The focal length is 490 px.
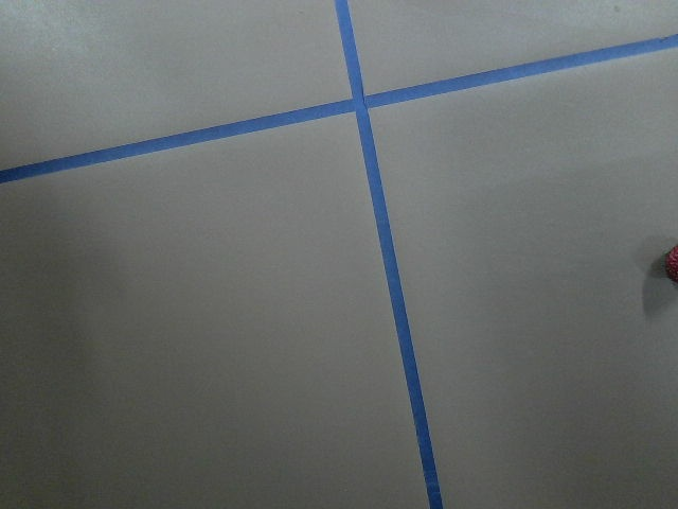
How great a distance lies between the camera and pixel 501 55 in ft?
1.242

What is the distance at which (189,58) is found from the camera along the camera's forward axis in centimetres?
38.7

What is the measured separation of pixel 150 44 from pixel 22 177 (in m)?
0.147

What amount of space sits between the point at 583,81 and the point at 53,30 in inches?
16.41

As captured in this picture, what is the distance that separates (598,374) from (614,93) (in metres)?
0.216

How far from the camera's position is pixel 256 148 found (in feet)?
1.266

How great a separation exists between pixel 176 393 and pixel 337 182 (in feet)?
0.687

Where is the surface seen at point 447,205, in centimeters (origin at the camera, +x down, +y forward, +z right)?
(-4.0, 38.2, 8.4)

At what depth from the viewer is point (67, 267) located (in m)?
0.392

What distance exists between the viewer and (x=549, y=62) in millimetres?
377

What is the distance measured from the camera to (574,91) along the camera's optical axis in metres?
0.377

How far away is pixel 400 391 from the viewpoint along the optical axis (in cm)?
38.5

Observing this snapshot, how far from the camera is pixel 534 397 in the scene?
1.252ft

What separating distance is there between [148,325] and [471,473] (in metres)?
0.279

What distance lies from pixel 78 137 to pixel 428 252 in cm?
29.0

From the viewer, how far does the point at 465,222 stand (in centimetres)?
38.1

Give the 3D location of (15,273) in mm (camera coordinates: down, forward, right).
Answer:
(12, 393, -259)

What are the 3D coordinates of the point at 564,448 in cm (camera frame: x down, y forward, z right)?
(14.8, 38.1, 17.4)
